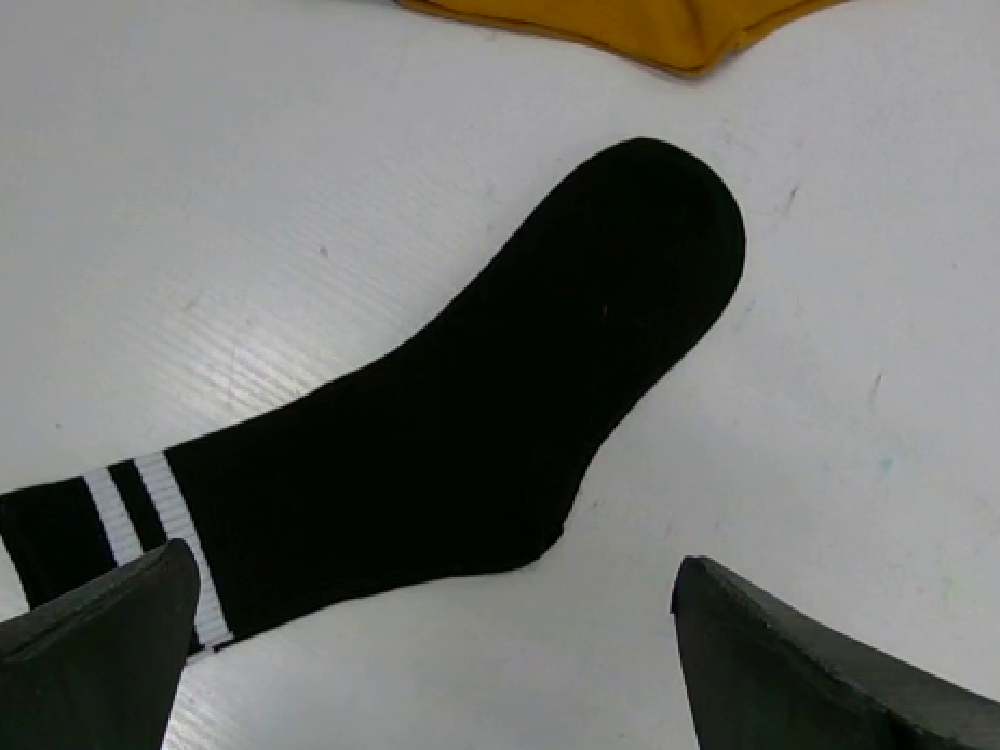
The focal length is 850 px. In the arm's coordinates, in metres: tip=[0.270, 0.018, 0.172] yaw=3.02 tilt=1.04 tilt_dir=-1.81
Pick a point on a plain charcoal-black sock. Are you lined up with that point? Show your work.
Plain charcoal-black sock: at (435, 465)
Spot straight below the gripper: (363, 586)
Offset right in the image ≈ 0.024 m
Offset up in the image ≈ 0.044 m
Image right, in the arm's axes = (cos(yaw), sin(yaw)) = (cos(3.02), sin(3.02)) = (-0.993, 0.121)
Image up, in the arm's axes = (-sin(yaw), cos(yaw)) = (-0.121, -0.993)
Move = offset right × image right + offset up × image up = 0.024 × (-0.993, 0.121) + 0.044 × (-0.121, -0.993) = (-0.029, -0.041) m
Goal = tip + move = (0.270, 0.018) + (-0.029, -0.041) = (0.241, -0.023) m
Length of the move = √((-0.029)² + (-0.041)²) = 0.050 m
Lined up (within 0.02 m)? 0.050 ≥ 0.02, so no
